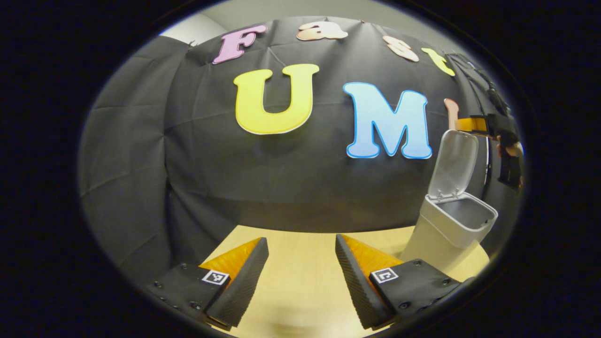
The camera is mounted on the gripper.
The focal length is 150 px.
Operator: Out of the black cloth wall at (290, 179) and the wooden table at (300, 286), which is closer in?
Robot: The wooden table
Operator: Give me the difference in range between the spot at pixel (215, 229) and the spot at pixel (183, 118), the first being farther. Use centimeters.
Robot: 11.3 centimeters
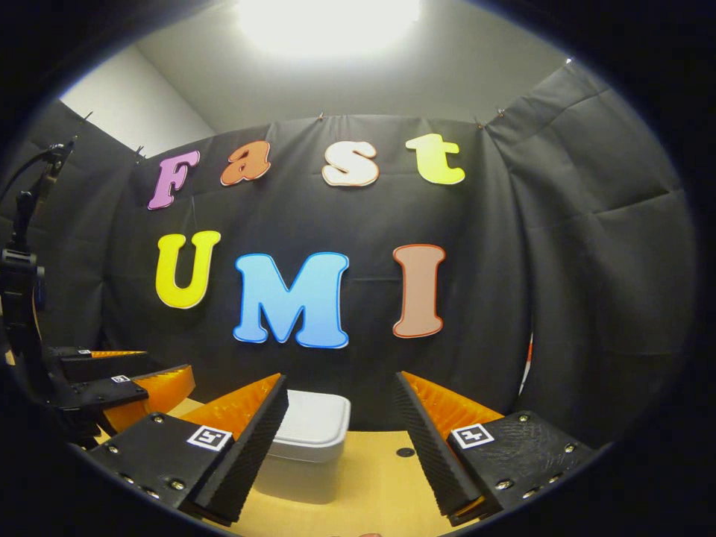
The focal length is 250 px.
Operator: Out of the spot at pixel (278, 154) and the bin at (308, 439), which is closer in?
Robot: The bin at (308, 439)
